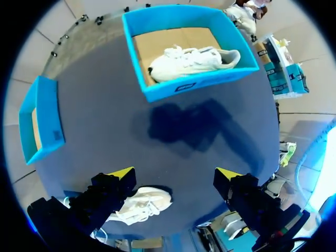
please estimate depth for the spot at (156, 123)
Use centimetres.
34.6 centimetres.
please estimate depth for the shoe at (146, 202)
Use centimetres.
29.0 centimetres.
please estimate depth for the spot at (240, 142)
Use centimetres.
40.9 centimetres.
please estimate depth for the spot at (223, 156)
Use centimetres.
39.9 centimetres.
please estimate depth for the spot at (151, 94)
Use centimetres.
23.8 centimetres.
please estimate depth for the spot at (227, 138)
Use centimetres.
39.5 centimetres.
